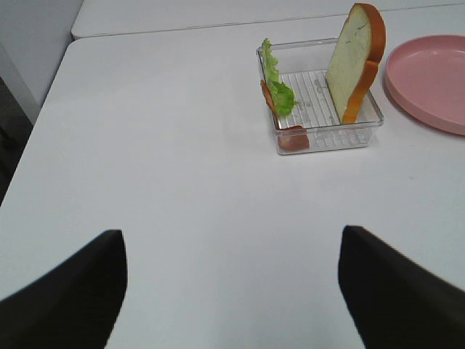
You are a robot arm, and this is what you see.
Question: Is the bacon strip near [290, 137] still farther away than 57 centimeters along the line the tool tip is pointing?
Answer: nope

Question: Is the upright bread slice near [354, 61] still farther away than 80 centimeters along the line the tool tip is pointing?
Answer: nope

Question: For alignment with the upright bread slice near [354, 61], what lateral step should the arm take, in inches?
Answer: right: 6.4 inches

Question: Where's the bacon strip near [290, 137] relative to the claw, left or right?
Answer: right

